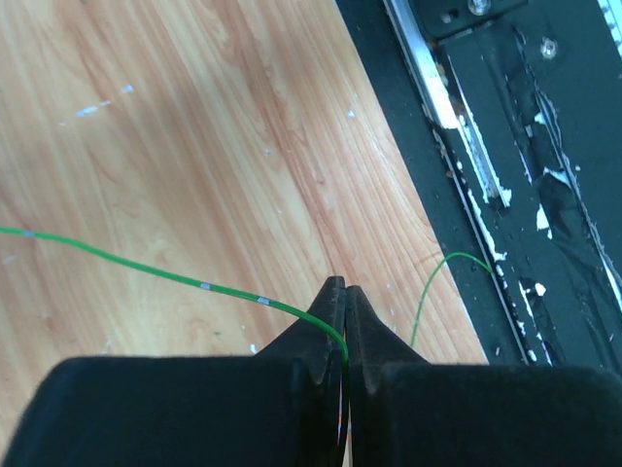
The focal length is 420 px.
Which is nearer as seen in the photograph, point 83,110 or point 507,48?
point 507,48

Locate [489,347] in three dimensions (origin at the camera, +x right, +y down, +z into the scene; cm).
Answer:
(11.5, 7.3, 25.9)

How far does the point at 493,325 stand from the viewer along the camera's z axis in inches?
10.19

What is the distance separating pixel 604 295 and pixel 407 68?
190 mm

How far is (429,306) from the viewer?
263 mm

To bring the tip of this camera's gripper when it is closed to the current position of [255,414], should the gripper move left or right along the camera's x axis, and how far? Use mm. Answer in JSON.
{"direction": "left", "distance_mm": 17}

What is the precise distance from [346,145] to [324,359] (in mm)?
206

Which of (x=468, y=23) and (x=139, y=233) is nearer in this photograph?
(x=468, y=23)

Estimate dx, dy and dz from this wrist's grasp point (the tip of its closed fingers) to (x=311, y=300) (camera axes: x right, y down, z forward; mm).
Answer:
(-12, 23, 125)

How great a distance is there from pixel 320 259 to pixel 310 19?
15.3 centimetres

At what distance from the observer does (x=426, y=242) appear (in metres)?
0.263

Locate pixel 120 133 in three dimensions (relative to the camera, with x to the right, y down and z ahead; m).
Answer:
(-0.126, -0.066, 0.288)

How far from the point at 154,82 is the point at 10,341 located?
20.2 centimetres

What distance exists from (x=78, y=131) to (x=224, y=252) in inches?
5.00

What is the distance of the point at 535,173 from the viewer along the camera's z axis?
0.824 ft

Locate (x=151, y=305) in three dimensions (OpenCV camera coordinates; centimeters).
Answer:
(-10.6, 4.8, 28.8)

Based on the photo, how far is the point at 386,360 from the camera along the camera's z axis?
0.261 ft

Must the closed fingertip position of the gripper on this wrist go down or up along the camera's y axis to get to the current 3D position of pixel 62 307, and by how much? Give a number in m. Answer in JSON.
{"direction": "down", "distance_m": 0.030}

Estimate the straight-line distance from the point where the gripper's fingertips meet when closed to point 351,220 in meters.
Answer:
0.124

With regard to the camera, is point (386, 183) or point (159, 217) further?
point (159, 217)

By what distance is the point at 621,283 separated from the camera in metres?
0.240

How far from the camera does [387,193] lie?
0.265 meters

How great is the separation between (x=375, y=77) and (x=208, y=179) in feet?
0.417

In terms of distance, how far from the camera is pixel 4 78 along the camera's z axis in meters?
0.298

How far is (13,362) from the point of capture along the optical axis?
0.302m
